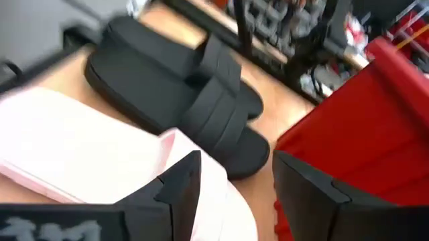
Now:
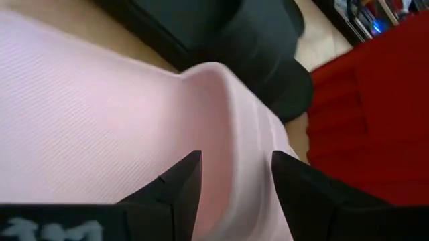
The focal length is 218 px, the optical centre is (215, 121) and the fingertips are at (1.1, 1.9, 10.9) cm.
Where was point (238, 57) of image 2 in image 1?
[197, 130]
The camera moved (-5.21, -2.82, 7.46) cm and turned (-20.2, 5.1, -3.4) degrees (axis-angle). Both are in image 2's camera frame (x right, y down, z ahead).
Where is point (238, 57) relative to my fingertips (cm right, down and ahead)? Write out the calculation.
Same point in image 1: (197, 130)
Lens distortion: small
Corrected for the turn = (197, 130) rotated by (20.2, -5.1, 3.4) degrees = (178, 49)
Shift in x = 178 - 238 = -60 px
Pixels from centre = 178 - 215 = -37 px
Depth = (focal length * move right - pixels from centre * move ahead) / shift = (218 * (-5.21) - (-37) * 7.46) / (-60) = (-1135.78 - (-276.02)) / (-60) = -859.76 / (-60) = 14.3 cm
Right of the camera = (x - centre x) * depth / focal length = (238 - 215) * 14.3 / 218 = 1.5 cm
Down from the camera = (y - centre y) * depth / focal length = (57 - 121) * 14.3 / 218 = -4.2 cm
Offset = (right, down, depth) - fingertips = (1.5, -4.2, 14.3) - (1.1, 1.9, 10.9) = (0.4, -6.1, 3.4) cm
Between the fingers? no
